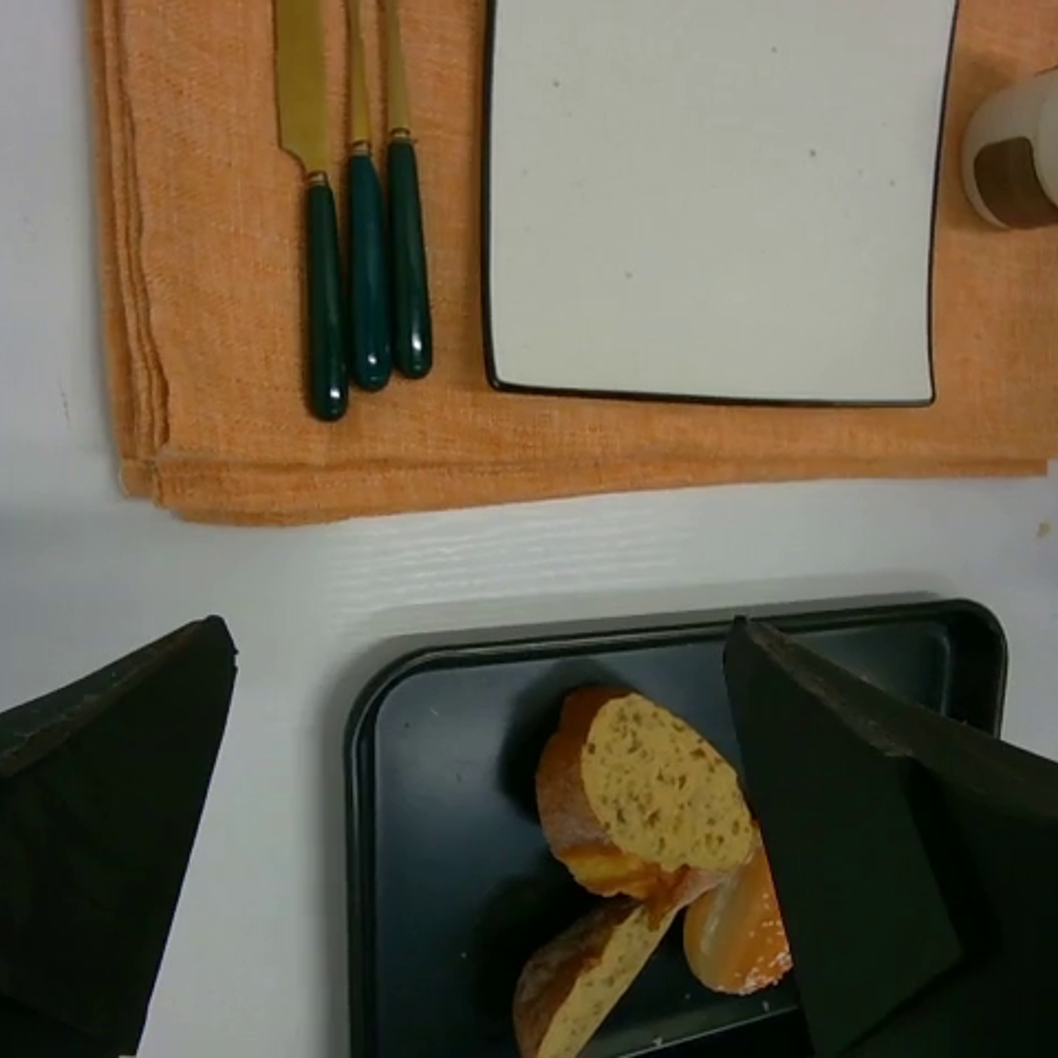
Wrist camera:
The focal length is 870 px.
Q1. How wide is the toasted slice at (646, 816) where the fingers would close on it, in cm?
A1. roughly 9.7 centimeters

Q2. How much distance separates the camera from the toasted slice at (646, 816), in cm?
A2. roughly 35.7 centimeters

